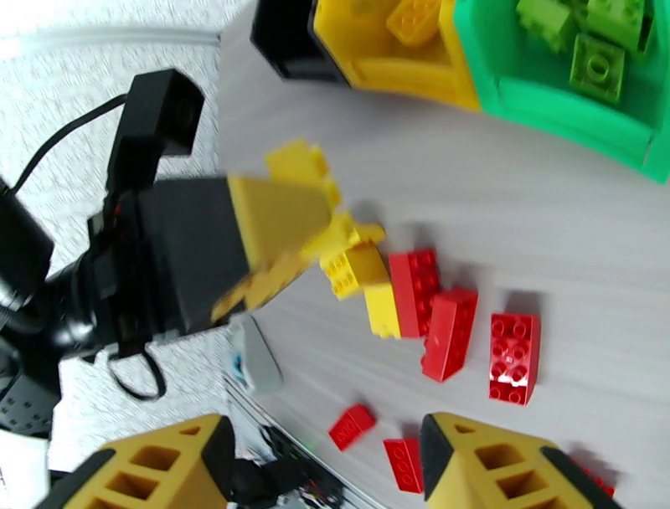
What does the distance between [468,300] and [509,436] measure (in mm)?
171

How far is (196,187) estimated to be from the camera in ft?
0.396

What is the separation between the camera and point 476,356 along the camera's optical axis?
243mm

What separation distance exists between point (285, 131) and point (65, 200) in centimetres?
44.5

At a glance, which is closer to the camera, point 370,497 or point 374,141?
point 374,141

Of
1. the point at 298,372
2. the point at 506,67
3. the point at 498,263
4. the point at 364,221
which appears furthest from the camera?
the point at 298,372

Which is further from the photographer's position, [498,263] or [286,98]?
[286,98]

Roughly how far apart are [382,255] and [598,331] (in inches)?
7.69

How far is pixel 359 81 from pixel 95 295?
23.2 centimetres

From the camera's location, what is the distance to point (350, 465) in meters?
0.392

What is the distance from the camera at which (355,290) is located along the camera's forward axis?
0.290 metres

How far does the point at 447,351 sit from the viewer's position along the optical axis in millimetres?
227

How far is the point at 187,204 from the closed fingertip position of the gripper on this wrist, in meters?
0.093

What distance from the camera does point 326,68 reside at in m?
0.273

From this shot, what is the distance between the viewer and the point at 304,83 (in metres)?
0.365

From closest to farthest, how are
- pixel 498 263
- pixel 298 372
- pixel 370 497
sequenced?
pixel 498 263 → pixel 370 497 → pixel 298 372

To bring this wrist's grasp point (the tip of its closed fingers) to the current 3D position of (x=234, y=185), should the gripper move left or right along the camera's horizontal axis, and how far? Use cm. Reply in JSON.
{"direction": "left", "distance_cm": 3.6}

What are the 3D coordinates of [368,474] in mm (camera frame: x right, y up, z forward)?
(44, -262, 365)

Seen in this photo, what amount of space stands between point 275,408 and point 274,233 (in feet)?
1.627

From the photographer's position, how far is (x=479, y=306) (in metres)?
0.237

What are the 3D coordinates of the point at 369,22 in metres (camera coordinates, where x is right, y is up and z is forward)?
(0.030, 0.185, 0.227)

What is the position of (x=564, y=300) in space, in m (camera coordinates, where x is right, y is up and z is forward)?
(0.147, -0.026, 0.183)

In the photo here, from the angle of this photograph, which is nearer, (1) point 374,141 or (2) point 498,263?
(2) point 498,263

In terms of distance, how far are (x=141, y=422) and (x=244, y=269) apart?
2.356ft

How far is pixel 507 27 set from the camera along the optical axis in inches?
5.77

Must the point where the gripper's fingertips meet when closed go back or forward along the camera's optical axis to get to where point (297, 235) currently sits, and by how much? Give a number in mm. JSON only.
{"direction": "forward", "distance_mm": 38}

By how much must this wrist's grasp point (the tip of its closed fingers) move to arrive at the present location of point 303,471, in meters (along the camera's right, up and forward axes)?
(-0.045, -0.277, 0.374)
